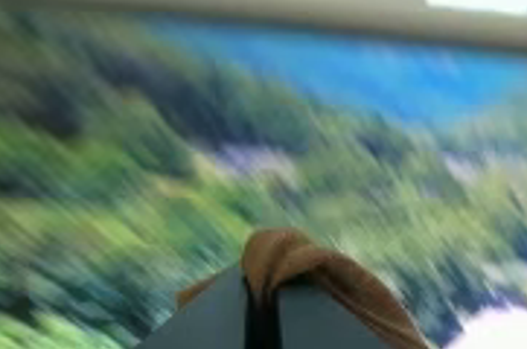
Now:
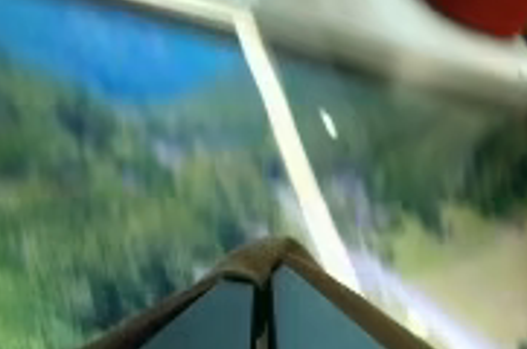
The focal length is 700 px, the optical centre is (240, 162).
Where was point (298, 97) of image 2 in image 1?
out of view
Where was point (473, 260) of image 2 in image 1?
out of view
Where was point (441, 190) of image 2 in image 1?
out of view
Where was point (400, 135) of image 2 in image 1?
out of view
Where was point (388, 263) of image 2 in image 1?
out of view
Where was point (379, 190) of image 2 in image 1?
out of view
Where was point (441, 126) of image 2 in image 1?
out of view
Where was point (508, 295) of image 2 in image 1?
out of view
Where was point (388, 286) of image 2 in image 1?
out of view
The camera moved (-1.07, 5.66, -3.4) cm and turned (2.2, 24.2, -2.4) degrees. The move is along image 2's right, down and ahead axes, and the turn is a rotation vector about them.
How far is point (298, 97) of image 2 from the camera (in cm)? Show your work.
Match in image 1: out of view, so can't triangulate
Estimated depth ~ 88.3 cm
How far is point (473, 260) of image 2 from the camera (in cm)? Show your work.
Match in image 1: out of view, so can't triangulate
Estimated depth ~ 81.3 cm
